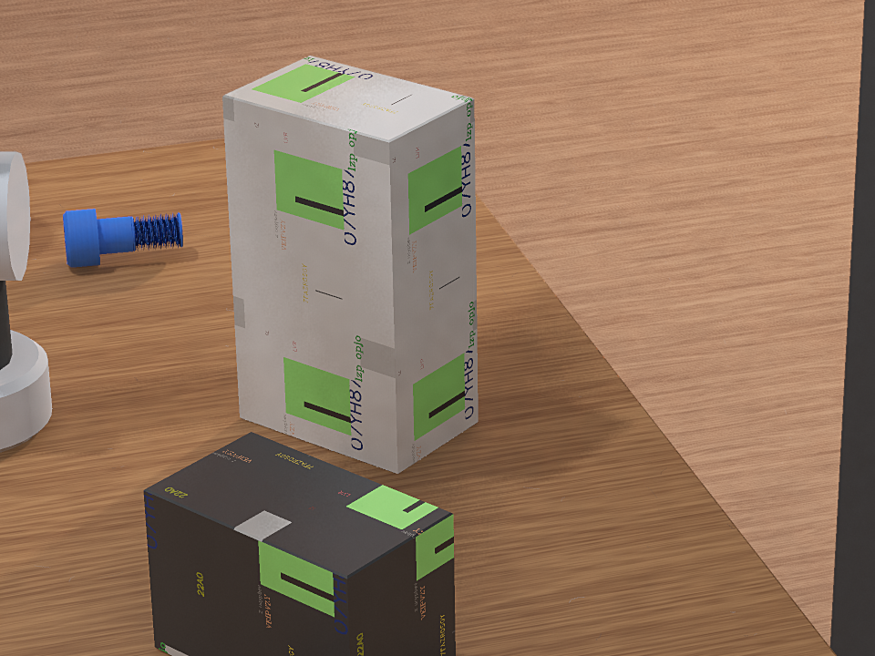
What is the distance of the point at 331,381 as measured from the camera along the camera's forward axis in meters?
1.323

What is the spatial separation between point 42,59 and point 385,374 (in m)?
2.336

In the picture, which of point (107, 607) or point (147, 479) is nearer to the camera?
point (107, 607)

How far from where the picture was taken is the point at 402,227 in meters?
1.269

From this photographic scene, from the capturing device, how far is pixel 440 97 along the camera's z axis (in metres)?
1.289

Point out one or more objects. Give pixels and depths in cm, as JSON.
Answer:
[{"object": "box", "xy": [354, 260], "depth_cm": 128.4}]

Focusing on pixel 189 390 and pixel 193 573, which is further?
pixel 189 390

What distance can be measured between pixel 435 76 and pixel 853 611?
64.31 inches

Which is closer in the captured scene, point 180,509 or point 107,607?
point 180,509

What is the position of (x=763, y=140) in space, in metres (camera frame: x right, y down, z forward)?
(0.380, -0.219, 3.277)

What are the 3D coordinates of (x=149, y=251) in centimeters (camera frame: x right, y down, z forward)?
(-15.9, -4.2, 155.0)

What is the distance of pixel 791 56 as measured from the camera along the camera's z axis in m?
3.522

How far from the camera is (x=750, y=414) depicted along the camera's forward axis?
2.669 metres

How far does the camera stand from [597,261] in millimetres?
2985

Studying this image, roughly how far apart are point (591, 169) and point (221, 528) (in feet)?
6.938

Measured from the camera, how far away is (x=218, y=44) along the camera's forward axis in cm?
359.7

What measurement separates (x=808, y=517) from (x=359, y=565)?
1.443 m

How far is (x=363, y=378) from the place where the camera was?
130.9 centimetres
